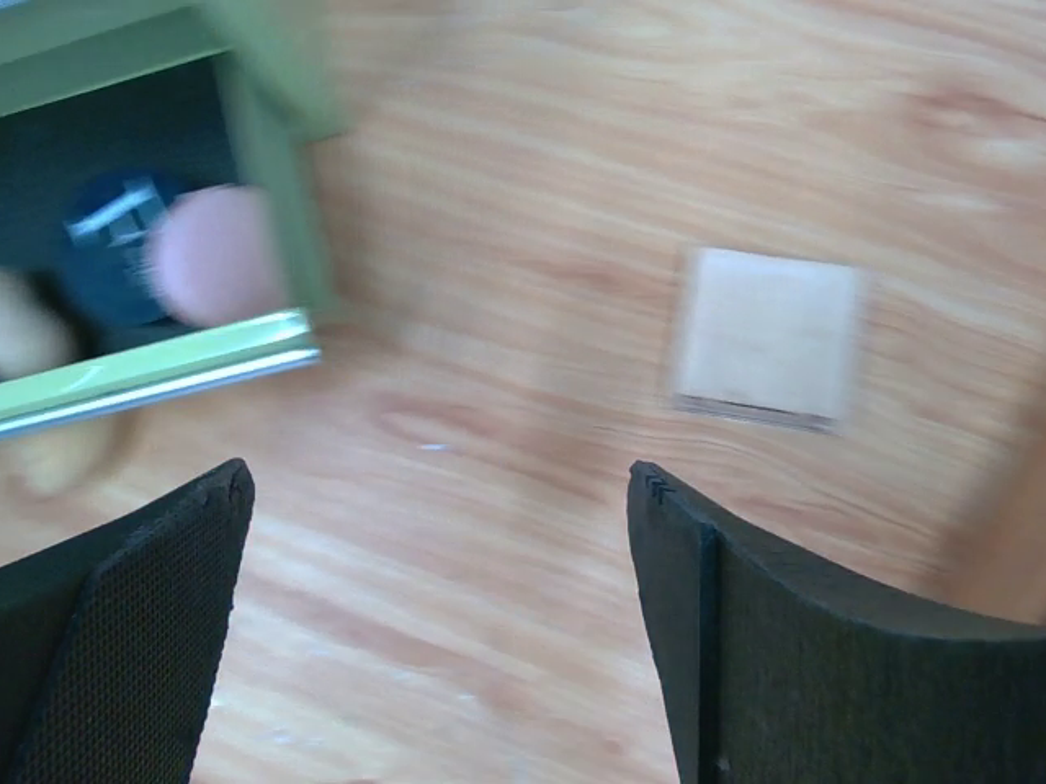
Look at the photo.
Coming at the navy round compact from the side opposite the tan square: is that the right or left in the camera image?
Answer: left
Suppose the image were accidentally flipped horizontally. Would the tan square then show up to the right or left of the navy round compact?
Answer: left
